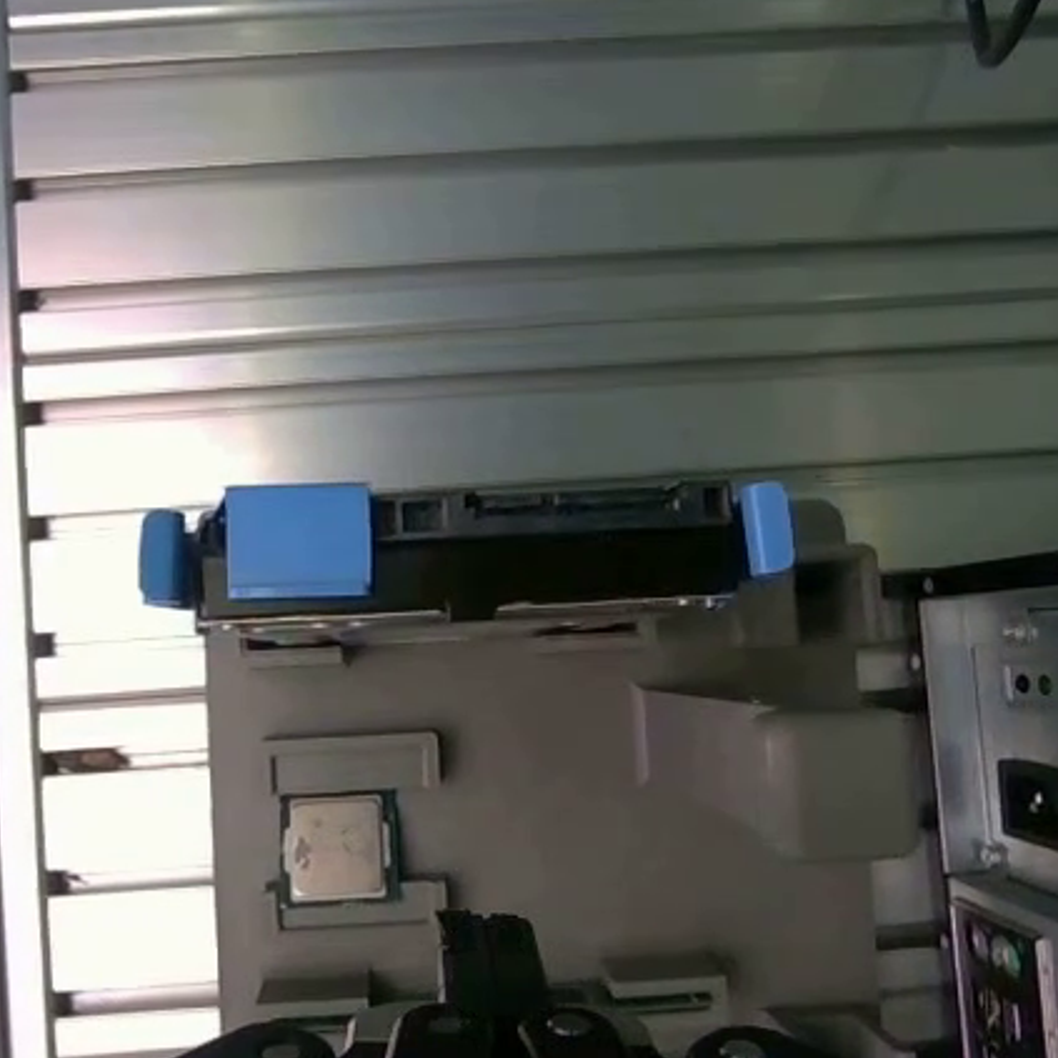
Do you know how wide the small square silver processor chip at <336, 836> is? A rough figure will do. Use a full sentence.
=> The real width of the small square silver processor chip at <336, 836> is roughly 3 centimeters.
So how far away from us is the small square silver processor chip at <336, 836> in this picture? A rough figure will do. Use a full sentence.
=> Measured from the camera, the small square silver processor chip at <336, 836> is 32 centimeters away.
